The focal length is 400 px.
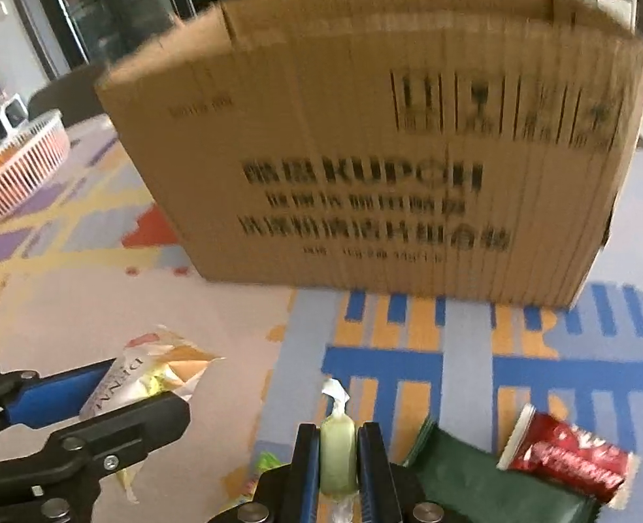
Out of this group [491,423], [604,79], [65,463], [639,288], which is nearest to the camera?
[65,463]

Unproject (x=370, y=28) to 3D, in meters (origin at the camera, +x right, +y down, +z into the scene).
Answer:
(0.015, -0.077, 0.115)

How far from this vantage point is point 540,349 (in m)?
0.182

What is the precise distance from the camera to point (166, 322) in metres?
0.249

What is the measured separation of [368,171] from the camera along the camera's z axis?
0.530 ft

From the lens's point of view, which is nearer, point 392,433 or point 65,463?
point 65,463

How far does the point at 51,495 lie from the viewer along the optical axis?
0.227 feet

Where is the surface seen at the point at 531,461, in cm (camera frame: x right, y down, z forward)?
(8.5, 7.8, 13.2)

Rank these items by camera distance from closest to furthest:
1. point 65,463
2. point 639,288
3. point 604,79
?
point 65,463
point 604,79
point 639,288

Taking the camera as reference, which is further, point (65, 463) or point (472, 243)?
point (472, 243)

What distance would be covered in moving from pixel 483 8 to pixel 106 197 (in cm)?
40.2

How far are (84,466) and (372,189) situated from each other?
0.146 m

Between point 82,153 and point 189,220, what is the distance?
49.3 cm

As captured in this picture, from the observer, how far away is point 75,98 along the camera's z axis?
747mm

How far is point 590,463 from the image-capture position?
0.121m

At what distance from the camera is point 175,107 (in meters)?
0.158

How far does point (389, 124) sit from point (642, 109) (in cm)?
9.5

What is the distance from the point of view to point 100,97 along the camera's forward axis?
0.161 metres

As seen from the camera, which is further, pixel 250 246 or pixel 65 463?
pixel 250 246

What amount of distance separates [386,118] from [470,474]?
0.143m

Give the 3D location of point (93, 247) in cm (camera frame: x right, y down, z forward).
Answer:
(-21.6, -2.1, 34.1)

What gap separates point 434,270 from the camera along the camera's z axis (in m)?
0.198

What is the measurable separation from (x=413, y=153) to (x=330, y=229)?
0.062m
